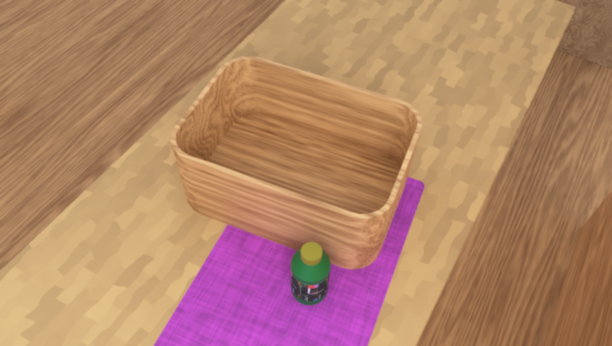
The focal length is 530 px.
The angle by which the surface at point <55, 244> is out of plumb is 90 degrees.
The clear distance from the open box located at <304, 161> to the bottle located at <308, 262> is 0.024 m.
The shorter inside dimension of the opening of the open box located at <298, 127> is 0.232 m.
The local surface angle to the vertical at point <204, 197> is 0 degrees.
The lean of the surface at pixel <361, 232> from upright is 0 degrees.
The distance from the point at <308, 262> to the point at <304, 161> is 0.282 m.
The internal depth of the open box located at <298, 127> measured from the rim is 0.142 m.
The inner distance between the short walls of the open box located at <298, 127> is 0.339 m.
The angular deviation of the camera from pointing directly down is 38 degrees.
